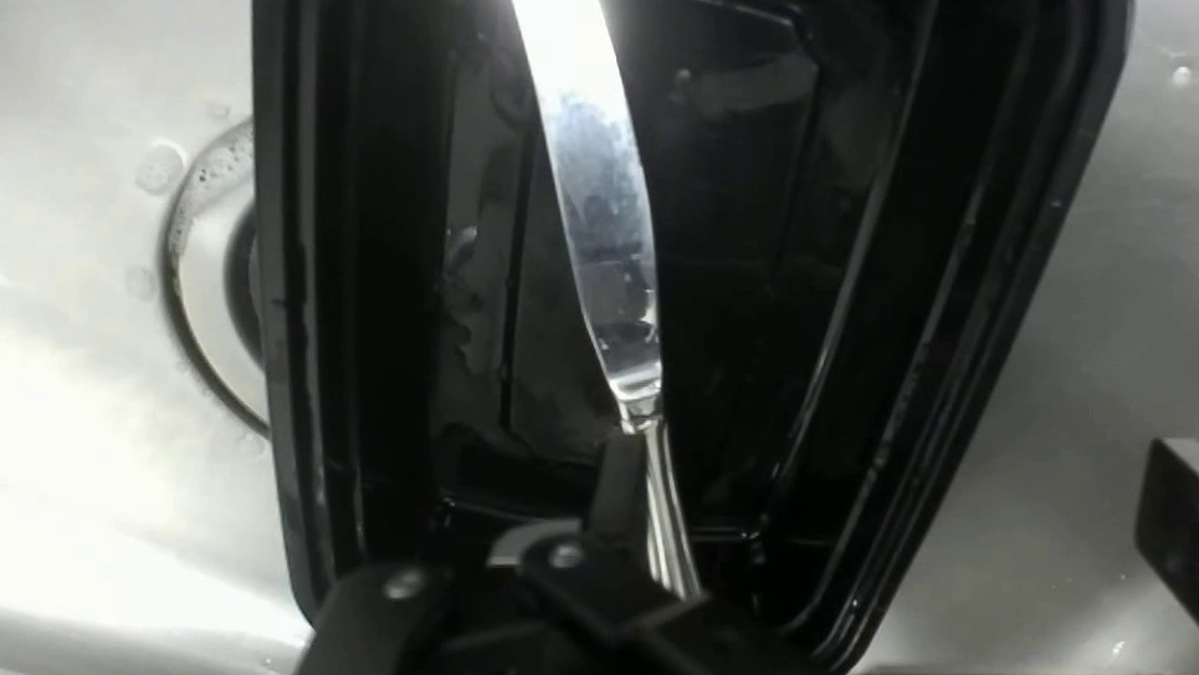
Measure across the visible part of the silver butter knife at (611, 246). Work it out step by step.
Actual size ~ 1.9 cm
Edges: (569, 257), (652, 237)
Size in pixels = sqrt((652 - 569)**2 + (257 - 237)**2) = 85 px
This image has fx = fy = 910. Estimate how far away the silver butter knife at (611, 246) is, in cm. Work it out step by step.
Depth = focal length * actual size / size in pixels = 910 * 1.9 / 85 = 20.3 cm
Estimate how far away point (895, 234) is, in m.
0.225
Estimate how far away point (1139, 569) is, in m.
0.298
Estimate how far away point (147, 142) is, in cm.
21.1
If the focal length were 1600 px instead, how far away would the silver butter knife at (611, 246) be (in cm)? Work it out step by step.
Depth = focal length * actual size / size in pixels = 1600 * 1.9 / 85 = 35.8 cm
